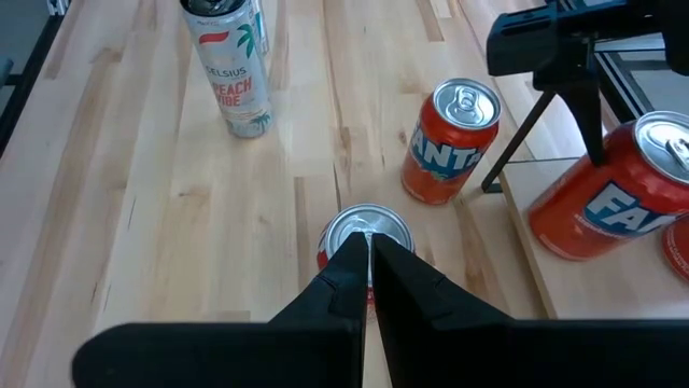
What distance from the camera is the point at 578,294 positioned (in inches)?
11.05

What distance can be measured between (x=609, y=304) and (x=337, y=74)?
14.71 inches

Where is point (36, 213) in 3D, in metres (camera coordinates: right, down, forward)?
(-0.308, 0.023, 0.350)

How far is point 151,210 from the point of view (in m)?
0.35

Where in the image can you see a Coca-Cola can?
(366, 224)

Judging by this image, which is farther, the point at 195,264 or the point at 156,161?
the point at 156,161

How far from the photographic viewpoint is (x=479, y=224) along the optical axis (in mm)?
359

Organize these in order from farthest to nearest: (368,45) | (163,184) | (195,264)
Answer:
1. (368,45)
2. (163,184)
3. (195,264)

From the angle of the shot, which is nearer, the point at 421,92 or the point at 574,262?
the point at 574,262

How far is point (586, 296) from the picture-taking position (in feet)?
0.92

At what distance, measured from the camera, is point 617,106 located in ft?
1.43

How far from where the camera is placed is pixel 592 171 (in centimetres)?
23.0

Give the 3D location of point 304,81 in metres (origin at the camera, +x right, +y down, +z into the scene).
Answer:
(-0.049, -0.141, 0.450)

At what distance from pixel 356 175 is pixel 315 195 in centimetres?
5.1

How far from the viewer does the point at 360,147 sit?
40.2 centimetres

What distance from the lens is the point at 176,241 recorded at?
34.0cm

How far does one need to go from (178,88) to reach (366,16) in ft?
0.94

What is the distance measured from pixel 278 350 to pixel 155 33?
572 mm
